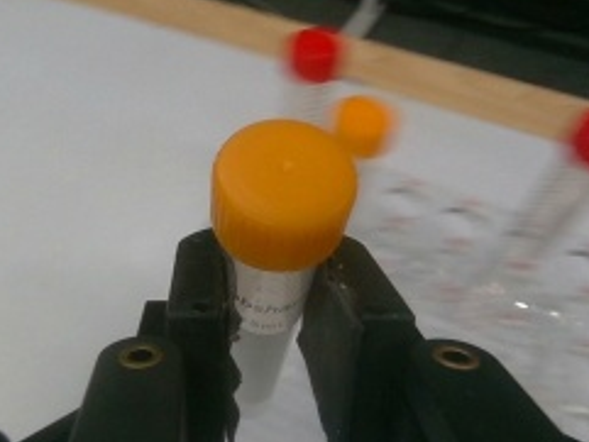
Prompt: What's the z-distance of the orange cap at pixel <284, 194> from the camera?
Response: 64mm from the camera.

Prompt: Range to the spot at pixel <538, 59>?
Response: It's roughly 1674mm from the lens.

Prompt: The spot at pixel <30, 50> — depth?
Response: Approximately 381mm.

Prompt: Which of the spot at pixel <485, 269> and the spot at pixel <492, 384> is at the front, depth-wise?
Response: The closer one is the spot at pixel <492, 384>.

Prompt: Could you estimate how far the spot at pixel <208, 120> is from the camera?
Response: Estimated at 354mm.

